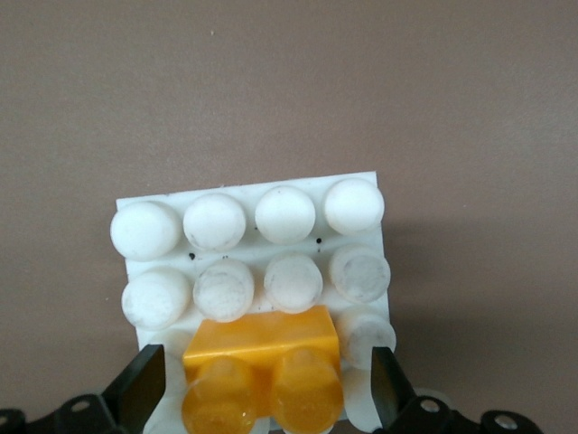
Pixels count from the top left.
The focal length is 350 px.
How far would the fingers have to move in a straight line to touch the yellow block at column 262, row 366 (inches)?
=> Approx. 0.9 inches.
